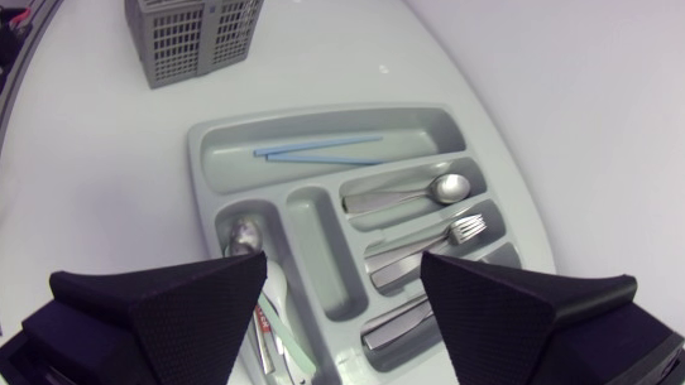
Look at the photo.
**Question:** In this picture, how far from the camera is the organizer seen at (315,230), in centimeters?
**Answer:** Approximately 28.3 cm.

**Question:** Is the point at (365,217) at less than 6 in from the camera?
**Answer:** no

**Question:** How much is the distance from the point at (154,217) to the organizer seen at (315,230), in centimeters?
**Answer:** Looks like 16.0 cm.

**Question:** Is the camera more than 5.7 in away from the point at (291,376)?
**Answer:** yes

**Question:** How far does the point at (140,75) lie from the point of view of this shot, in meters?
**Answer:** It's roughly 0.275 m from the lens.

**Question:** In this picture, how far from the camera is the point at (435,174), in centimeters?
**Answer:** It's about 38.4 cm away.

